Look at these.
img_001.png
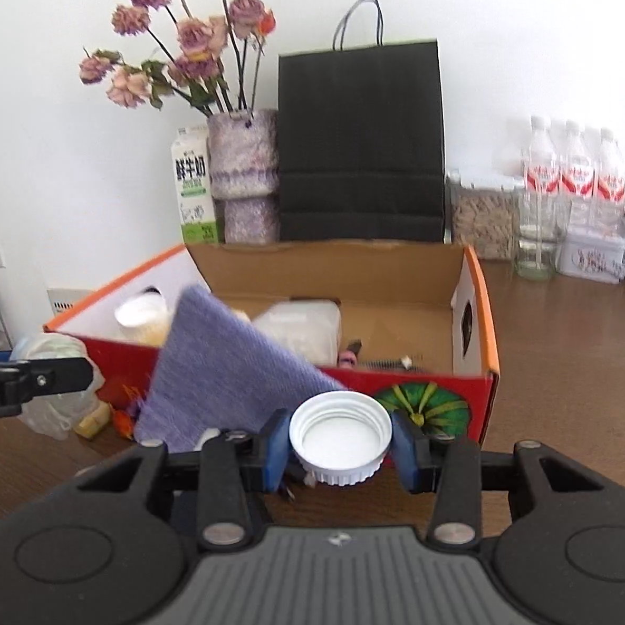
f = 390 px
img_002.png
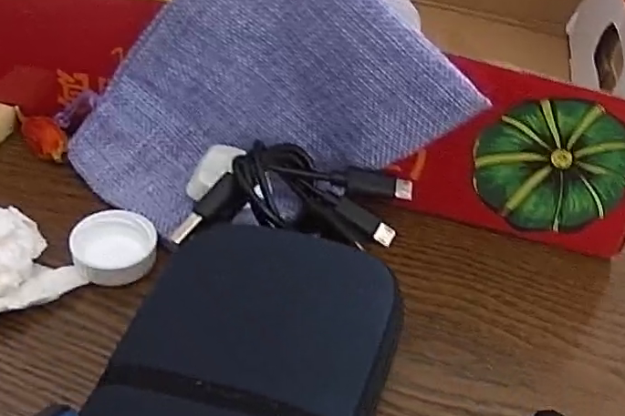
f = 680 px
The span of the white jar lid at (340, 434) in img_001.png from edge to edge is 3.3 cm.
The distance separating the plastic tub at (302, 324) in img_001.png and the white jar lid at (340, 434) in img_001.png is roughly 15.0 cm.
